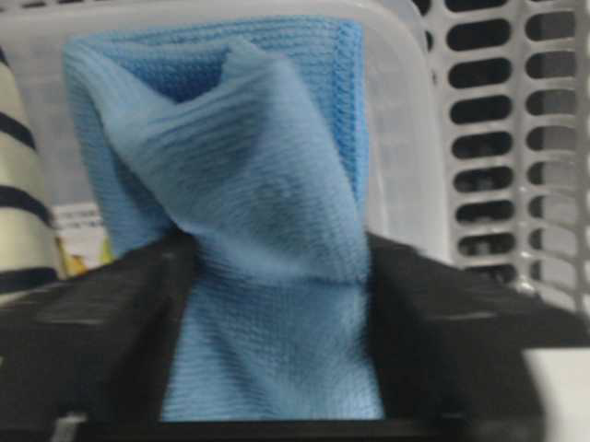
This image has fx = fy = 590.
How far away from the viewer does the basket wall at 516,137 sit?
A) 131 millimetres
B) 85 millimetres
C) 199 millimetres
C
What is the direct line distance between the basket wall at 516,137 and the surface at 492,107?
13 millimetres
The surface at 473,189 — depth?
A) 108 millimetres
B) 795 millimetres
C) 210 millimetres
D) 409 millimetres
C
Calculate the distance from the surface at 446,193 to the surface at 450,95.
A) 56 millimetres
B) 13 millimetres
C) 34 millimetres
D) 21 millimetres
C
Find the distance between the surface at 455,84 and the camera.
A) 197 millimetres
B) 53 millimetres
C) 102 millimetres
A
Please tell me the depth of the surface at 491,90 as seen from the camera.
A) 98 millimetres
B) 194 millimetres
B
